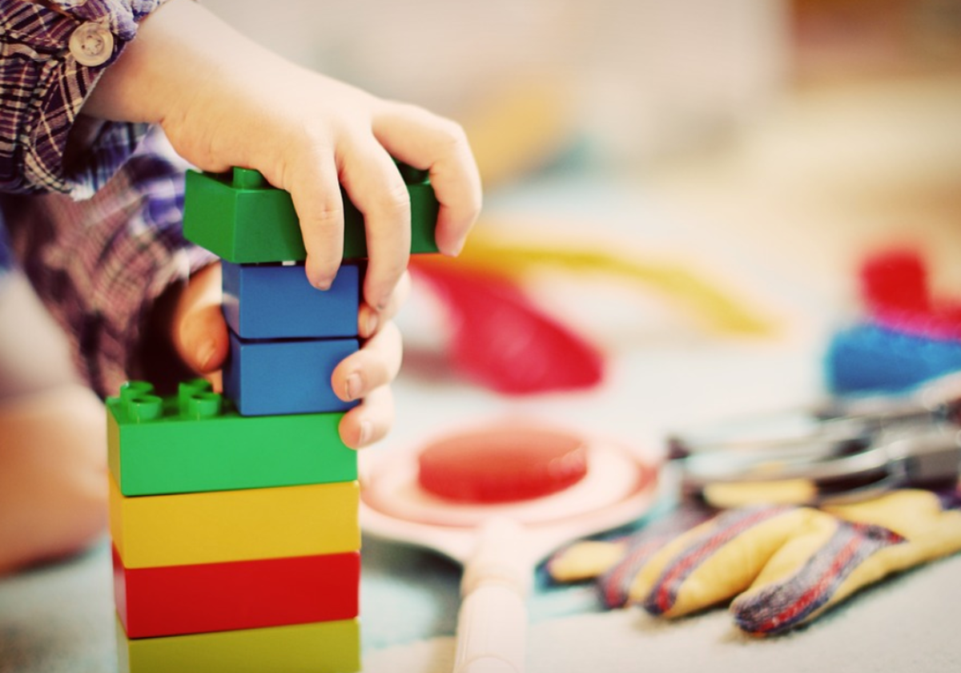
the yellow lego block seen at (x=235, y=524) measured length	6.4 centimetres
the red lego block seen at (x=235, y=594) estimated length	6.4 centimetres
dist the yellow lego block seen at (x=235, y=524) to the red lego block seen at (x=235, y=594)	1.9 centimetres
est. distance the large green lego block seen at (x=275, y=222) to the blue lego block seen at (x=289, y=302)	2.2 centimetres
